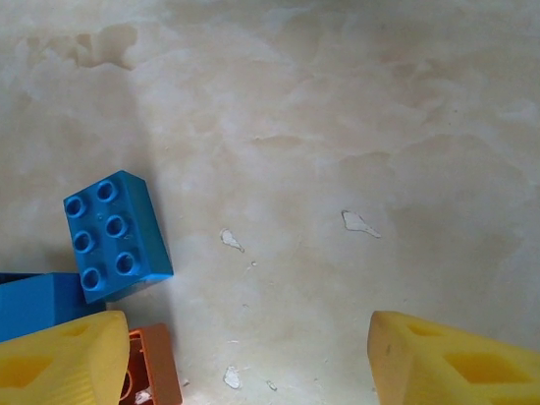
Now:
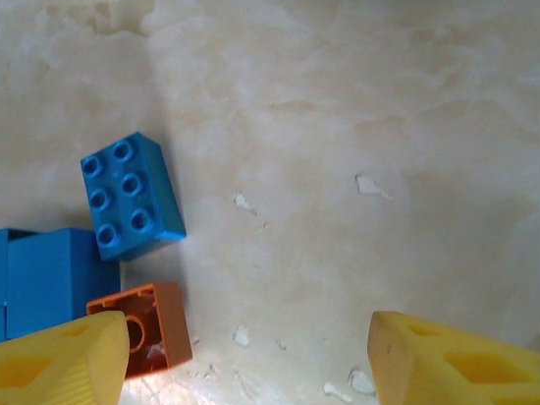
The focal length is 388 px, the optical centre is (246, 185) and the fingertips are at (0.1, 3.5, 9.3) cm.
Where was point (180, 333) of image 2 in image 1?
[169, 376]
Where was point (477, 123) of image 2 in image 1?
[461, 158]
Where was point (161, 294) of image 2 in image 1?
[148, 337]
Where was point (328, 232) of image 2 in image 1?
[316, 269]
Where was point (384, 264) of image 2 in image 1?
[373, 302]
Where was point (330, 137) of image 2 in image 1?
[315, 172]
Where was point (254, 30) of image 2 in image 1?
[238, 64]
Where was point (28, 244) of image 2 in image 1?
[11, 290]
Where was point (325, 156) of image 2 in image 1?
[311, 192]
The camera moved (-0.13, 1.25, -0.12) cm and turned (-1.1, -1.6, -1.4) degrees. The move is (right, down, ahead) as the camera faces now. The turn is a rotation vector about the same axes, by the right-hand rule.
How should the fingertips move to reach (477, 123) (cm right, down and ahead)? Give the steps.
Same point in image 1: (461, 158)
Lens distortion: small
With the camera's turn undone = (461, 158) rotated by (1.1, 1.6, 1.4) degrees = (476, 155)
Disparity in y = 155 - 123 = 32 px
Pixels from centre = 155 - 185 = -30 px
Depth = (focal length * move down - pixels from centre * move ahead) / disparity = (388 * 1.25 - (-30) * (-0.12)) / 32 = (485 - 3.6) / 32 = 481.4 / 32 = 15.0 cm
Right of the camera = (x - centre x) * depth / focal length = (477 - 246) * 15.0 / 388 = 8.9 cm
Down from the camera = (y - centre y) * depth / focal length = (123 - 185) * 15.0 / 388 = -2.4 cm
Offset = (right, down, depth) - fingertips = (8.9, -2.4, 15.0) - (0.1, 3.5, 9.3) = (8.8, -5.9, 5.7) cm
Between the fingers? no
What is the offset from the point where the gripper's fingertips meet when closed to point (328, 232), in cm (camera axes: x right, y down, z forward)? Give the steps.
Same point in image 1: (316, 269)
Lens distortion: small
With the camera's turn undone = (316, 269) rotated by (1.1, 1.6, 1.4) degrees = (325, 263)
Disparity in y = 263 - 232 = 31 px
Pixels from centre = 263 - 185 = 78 px
Depth = (focal length * move down - pixels from centre * move ahead) / disparity = (388 * 1.25 - 78 * (-0.12)) / 31 = (485 - (-9.36)) / 31 = 494.36 / 31 = 15.9 cm
Right of the camera = (x - centre x) * depth / focal length = (328 - 246) * 15.9 / 388 = 3.4 cm
Down from the camera = (y - centre y) * depth / focal length = (232 - 185) * 15.9 / 388 = 1.9 cm
Offset = (right, down, depth) - fingertips = (3.4, 1.9, 15.9) - (0.1, 3.5, 9.3) = (3.3, -1.6, 6.6) cm
Between the fingers? no
